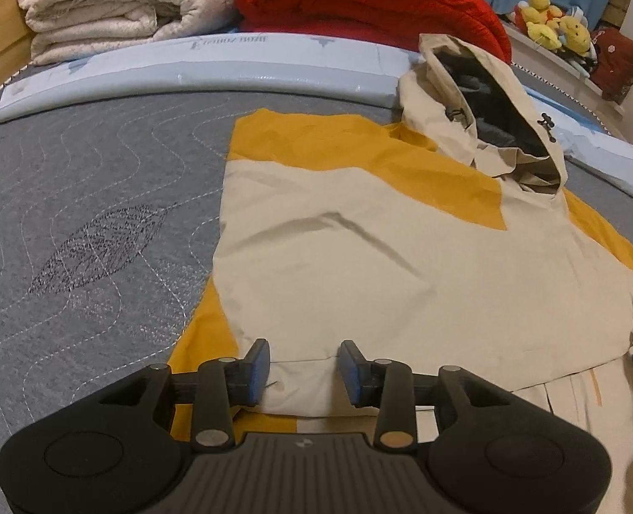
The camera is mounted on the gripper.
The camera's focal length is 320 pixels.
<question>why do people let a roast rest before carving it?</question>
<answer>resting lets the juices settle back into the meat so fewer run out when you cut it.</answer>
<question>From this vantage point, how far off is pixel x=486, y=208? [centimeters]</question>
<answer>28.1</answer>
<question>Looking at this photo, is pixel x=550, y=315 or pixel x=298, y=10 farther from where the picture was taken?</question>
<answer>pixel x=298, y=10</answer>
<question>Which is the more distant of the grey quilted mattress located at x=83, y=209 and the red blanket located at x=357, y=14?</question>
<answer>red blanket</answer>
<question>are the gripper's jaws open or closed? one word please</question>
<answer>open</answer>
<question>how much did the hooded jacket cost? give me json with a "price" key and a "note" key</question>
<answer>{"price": null, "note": "can't tell the price from a photo"}</answer>
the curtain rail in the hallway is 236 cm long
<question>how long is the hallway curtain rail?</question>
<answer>236 cm</answer>
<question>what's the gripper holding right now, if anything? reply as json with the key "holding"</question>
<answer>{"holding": null}</answer>
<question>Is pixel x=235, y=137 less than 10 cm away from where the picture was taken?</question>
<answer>No</answer>
